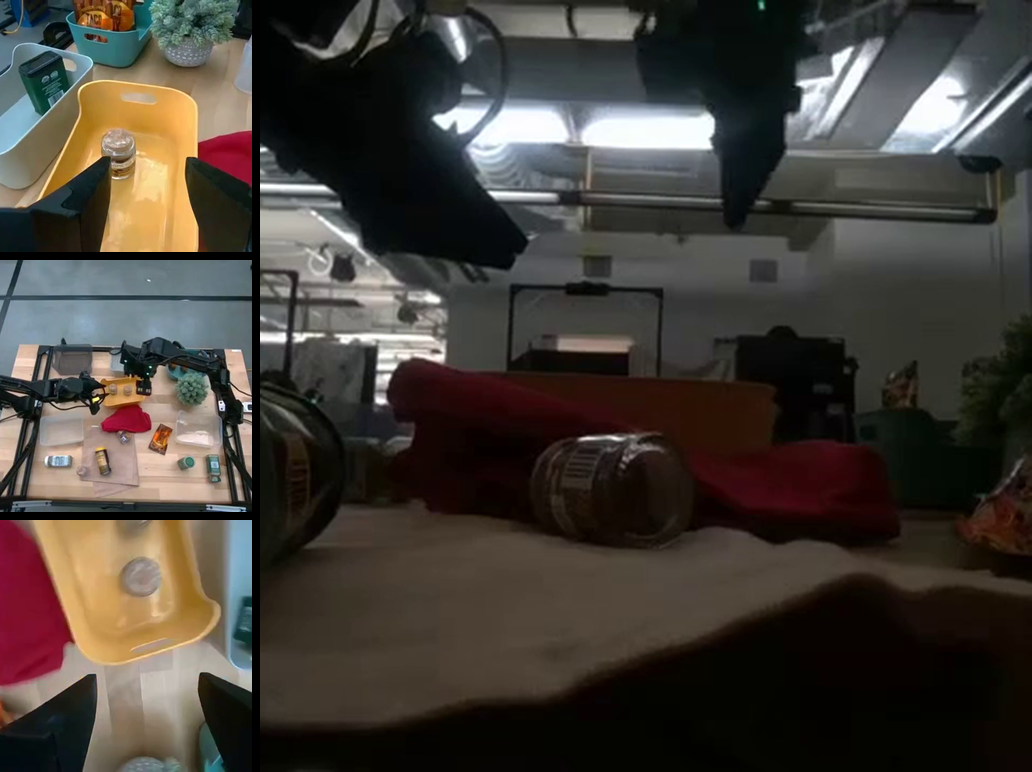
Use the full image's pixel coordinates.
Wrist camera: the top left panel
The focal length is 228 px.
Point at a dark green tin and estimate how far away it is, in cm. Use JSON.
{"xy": [43, 83], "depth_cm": 31.7}
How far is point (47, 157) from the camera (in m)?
0.282
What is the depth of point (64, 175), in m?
0.253
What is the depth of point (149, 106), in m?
0.294
